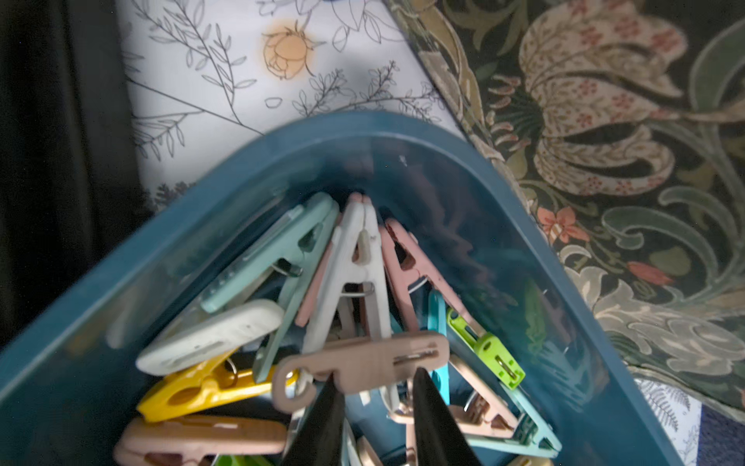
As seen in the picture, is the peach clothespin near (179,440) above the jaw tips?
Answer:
No.
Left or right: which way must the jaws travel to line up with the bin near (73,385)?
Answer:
Relative to the gripper, the bin near (73,385) is on the left.
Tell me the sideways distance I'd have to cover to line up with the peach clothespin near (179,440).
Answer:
Seen from the wrist camera, the peach clothespin near (179,440) is offset from the fingertips by 2.9 in left.
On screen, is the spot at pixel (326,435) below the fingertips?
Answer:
Yes.
